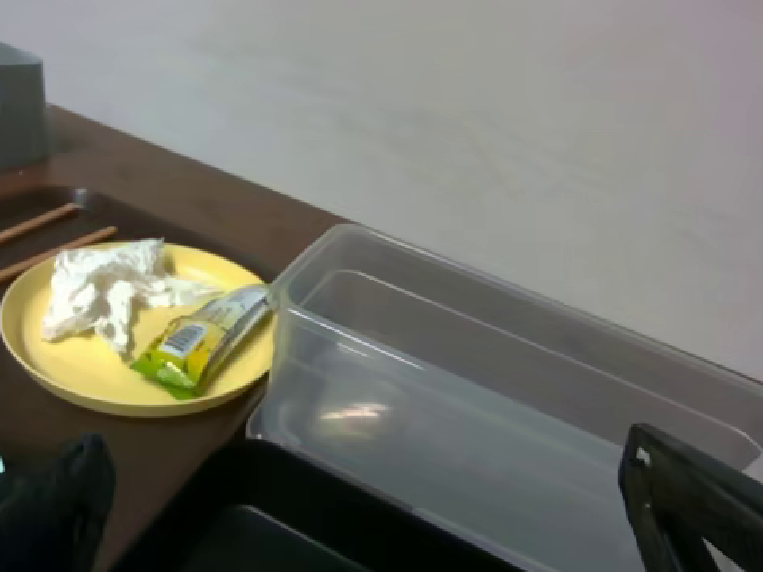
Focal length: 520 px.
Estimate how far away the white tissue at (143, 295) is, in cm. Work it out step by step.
True size ≈ 11.7 cm
Opposite edges: (49, 309), (213, 286)
Size in pixels = √((213 - 49)² + (309 - 286)²) = 166 px
Distance from the camera = focal length · true size / size in pixels = 520 · 11.7 / 166 = 36.7 cm
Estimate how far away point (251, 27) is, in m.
0.592
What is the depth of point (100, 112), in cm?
69.9
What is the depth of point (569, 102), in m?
0.519
